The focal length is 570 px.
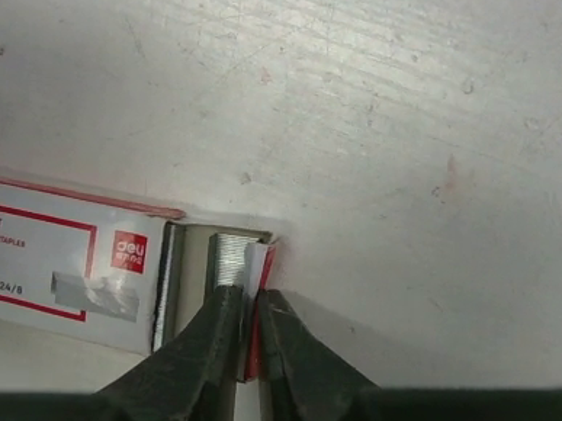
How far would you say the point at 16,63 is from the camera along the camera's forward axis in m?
0.16

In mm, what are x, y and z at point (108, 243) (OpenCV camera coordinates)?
(-46, 9, 150)

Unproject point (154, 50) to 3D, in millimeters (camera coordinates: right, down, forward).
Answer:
(-34, -43, 153)

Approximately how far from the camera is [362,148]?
146 millimetres

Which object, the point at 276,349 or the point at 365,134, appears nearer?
the point at 276,349

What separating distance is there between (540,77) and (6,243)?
5.67 inches

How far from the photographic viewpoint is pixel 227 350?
10.6cm

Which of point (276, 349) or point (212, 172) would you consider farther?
point (212, 172)

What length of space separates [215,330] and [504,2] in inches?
3.98

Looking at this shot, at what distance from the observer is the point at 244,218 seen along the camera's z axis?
153 millimetres

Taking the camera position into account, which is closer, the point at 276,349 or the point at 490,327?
the point at 276,349

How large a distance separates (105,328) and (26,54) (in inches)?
3.17

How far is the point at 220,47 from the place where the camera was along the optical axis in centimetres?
15.0

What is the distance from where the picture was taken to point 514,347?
14.4 cm

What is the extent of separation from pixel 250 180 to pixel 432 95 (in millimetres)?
50

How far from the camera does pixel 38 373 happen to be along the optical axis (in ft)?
0.55

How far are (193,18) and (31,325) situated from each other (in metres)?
0.10

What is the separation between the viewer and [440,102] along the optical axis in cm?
14.2

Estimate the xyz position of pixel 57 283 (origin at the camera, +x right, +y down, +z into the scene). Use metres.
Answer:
(-0.061, 0.020, 0.153)

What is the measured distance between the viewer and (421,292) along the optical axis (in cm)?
14.7

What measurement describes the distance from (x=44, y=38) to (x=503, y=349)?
0.15 m
